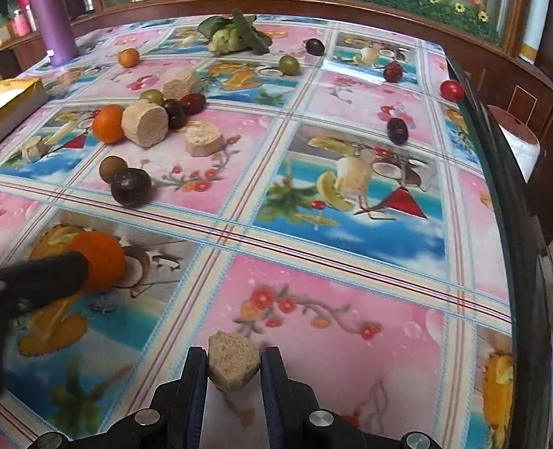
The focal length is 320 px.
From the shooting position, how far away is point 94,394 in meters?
0.115

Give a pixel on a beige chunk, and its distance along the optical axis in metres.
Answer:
(234, 355), 0.105 metres

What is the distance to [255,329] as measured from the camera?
14.6 cm

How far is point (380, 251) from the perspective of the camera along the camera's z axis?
0.594ft

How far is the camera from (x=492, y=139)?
0.275m

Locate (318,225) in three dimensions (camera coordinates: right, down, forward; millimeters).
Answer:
(25, 0, 192)

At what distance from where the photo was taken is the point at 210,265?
0.169 m

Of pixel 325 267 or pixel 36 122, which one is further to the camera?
pixel 36 122

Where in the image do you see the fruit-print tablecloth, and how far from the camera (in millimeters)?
(337, 300), 158 millimeters

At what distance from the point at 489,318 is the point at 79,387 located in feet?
0.735

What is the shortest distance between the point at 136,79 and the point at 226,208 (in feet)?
0.901

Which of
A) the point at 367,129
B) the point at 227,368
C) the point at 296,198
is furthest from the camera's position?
the point at 367,129

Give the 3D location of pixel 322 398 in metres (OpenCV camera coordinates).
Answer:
(0.022, 0.074, 0.124)

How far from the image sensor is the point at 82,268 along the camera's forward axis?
106 mm

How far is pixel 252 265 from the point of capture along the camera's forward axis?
170mm

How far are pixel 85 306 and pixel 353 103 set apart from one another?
295 mm

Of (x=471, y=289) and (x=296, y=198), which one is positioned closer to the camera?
(x=471, y=289)

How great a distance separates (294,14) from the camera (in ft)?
3.477

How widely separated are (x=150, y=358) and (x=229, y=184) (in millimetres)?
124
